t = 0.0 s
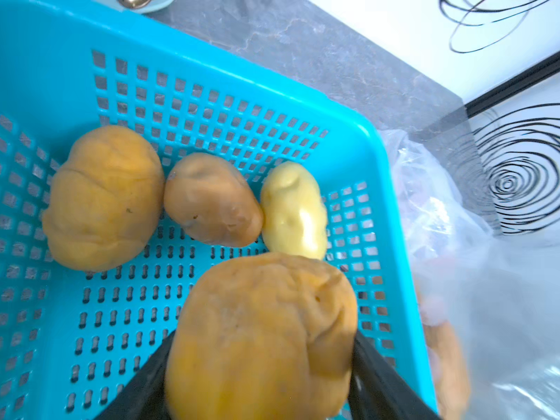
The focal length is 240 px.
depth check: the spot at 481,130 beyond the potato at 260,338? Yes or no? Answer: yes
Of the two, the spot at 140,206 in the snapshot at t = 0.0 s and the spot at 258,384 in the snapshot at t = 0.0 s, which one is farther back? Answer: spot at 140,206 in the snapshot at t = 0.0 s
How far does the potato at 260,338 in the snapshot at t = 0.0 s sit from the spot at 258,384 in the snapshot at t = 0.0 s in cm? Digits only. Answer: 1.0
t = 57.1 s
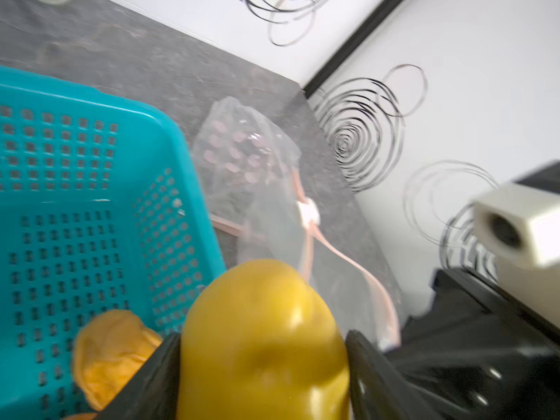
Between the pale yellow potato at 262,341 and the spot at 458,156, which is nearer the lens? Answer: pale yellow potato at 262,341
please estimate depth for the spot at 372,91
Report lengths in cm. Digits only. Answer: 70.4
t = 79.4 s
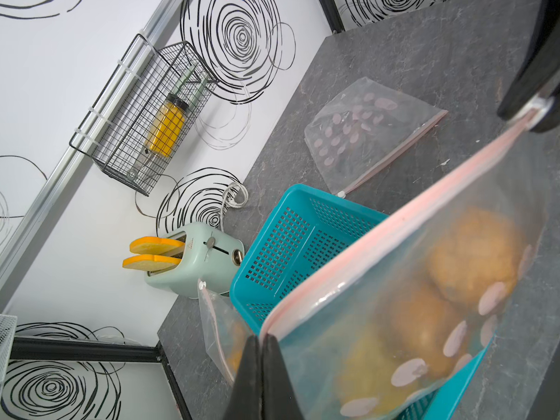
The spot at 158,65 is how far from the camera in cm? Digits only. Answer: 52.4
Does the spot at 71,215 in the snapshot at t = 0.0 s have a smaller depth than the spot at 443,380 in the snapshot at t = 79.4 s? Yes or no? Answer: yes
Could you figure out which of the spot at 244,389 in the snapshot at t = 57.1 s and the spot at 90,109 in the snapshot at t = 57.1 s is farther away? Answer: spot at 90,109 in the snapshot at t = 57.1 s
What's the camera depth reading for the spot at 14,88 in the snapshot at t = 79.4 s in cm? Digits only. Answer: 39.4
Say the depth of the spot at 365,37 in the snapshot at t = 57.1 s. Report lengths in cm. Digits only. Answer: 69.3
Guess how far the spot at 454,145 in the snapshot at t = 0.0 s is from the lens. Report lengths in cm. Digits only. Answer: 57.8
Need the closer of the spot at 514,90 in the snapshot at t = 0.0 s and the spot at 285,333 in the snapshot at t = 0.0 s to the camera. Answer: spot at 285,333 in the snapshot at t = 0.0 s
